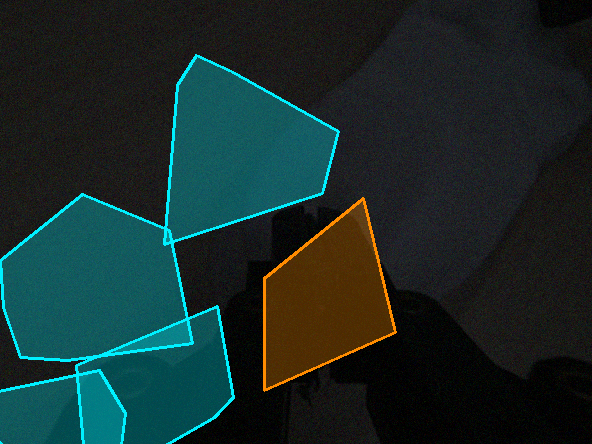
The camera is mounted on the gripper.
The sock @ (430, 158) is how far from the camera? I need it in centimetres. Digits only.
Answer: 15.7
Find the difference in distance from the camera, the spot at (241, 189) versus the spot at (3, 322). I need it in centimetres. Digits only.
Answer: 3.0
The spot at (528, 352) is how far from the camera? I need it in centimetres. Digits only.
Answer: 14.4
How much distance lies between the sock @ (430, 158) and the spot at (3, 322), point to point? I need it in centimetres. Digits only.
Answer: 15.2
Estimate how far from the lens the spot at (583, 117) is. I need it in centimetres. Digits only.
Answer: 19.2
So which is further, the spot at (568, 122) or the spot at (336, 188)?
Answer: spot at (568, 122)
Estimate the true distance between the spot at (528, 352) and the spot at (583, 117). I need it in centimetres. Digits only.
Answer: 11.8
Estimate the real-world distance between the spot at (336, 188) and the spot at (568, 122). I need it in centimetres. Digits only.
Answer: 13.1
